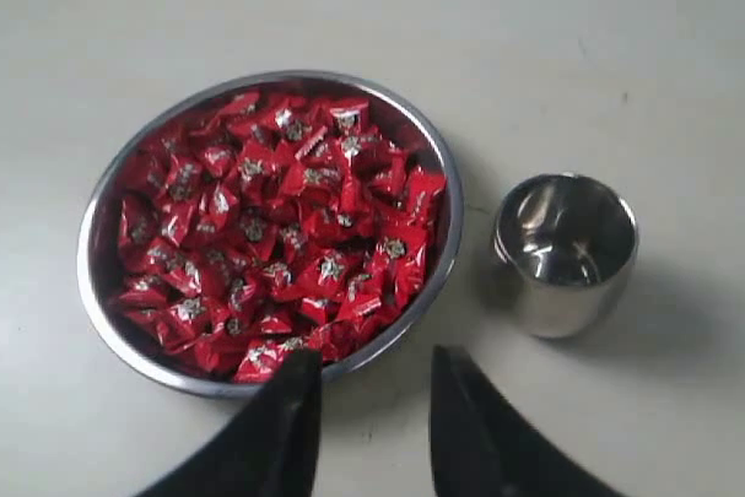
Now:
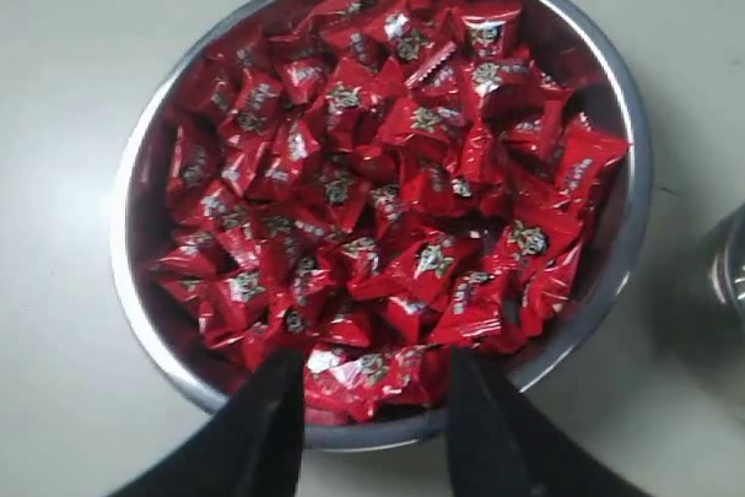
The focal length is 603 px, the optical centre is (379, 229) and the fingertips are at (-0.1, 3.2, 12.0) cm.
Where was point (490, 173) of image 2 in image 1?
[361, 205]
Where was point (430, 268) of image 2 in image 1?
[328, 274]
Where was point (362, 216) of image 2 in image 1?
[274, 250]
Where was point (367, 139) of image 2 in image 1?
[272, 195]
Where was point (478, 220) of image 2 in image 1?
[357, 242]
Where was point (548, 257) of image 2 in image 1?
[407, 256]
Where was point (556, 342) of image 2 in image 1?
[416, 304]
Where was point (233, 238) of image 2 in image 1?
[176, 276]
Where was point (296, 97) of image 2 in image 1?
[214, 172]
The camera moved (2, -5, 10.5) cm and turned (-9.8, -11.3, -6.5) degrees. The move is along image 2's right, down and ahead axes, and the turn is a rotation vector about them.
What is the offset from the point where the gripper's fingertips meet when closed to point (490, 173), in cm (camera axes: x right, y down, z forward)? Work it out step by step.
Same point in image 1: (361, 205)
Lens distortion: small
With the camera's turn undone = (361, 205) rotated by (9.8, 11.3, 6.5) degrees = (491, 104)
Disparity in y = 104 - 173 = -69 px
Pixels from centre = 104 - 229 = -125 px
Depth = (focal length · move down - pixels from centre · move ahead) / disparity = (603 · (-5) - (-125) · 10.5) / (-69) = (-3015 - (-1312.5)) / (-69) = -1702.5 / (-69) = 24.7 cm
Right of the camera = (x - centre x) · depth / focal length = (490 - 379) · 24.7 / 603 = 4.5 cm
Down from the camera = (y - centre y) · depth / focal length = (173 - 229) · 24.7 / 603 = -2.3 cm
From the fingertips = (right, down, depth) - fingertips = (4.5, -2.3, 24.7) - (-0.1, 3.2, 12.0) = (4.6, -5.5, 12.7) cm
Would the fingertips close on that exact spot? no
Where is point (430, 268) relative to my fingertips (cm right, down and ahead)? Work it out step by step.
Same point in image 1: (328, 274)
Lens distortion: small
With the camera's turn undone = (328, 274) rotated by (9.8, 11.3, 6.5) degrees = (448, 171)
Disparity in y = 171 - 268 = -97 px
Pixels from centre = 171 - 229 = -58 px
Depth = (focal length · move down - pixels from centre · move ahead) / disparity = (603 · (-5) - (-58) · 10.5) / (-97) = (-3015 - (-609)) / (-97) = -2406 / (-97) = 24.8 cm
Right of the camera = (x - centre x) · depth / focal length = (430 - 379) · 24.8 / 603 = 2.1 cm
Down from the camera = (y - centre y) · depth / focal length = (268 - 229) · 24.8 / 603 = 1.6 cm
From the fingertips = (right, down, depth) - fingertips = (2.1, 1.6, 24.8) - (-0.1, 3.2, 12.0) = (2.2, -1.6, 12.8) cm
Would the fingertips close on that exact spot? no
